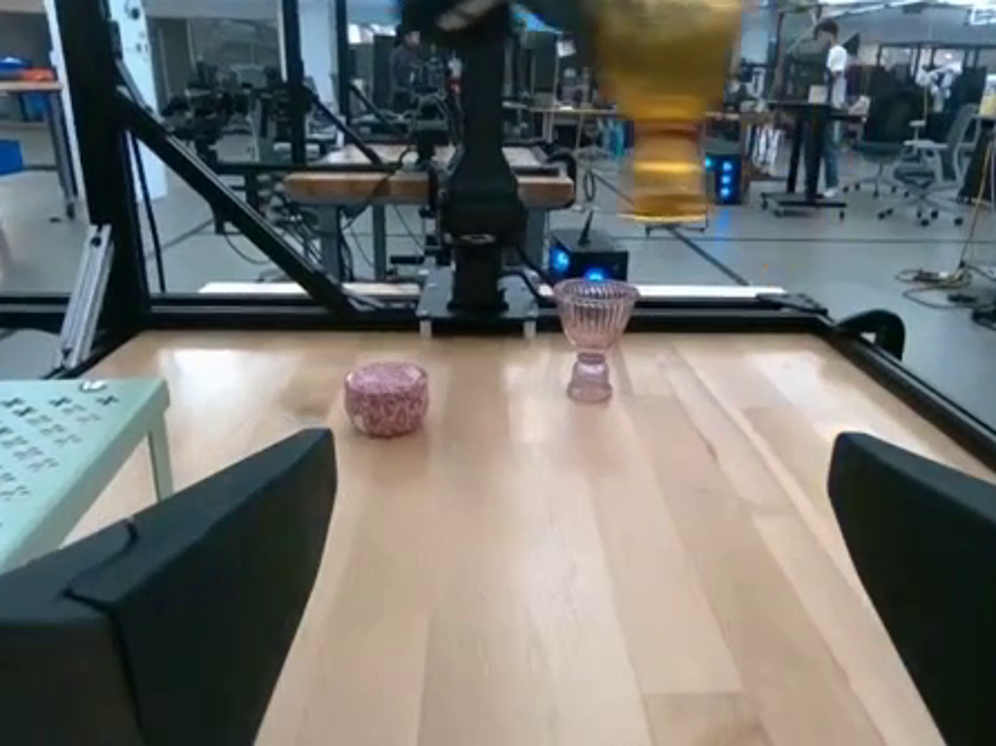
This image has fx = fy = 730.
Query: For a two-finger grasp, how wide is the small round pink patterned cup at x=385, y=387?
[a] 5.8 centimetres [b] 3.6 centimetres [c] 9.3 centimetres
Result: a
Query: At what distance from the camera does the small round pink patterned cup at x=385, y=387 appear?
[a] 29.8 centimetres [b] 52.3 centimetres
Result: b
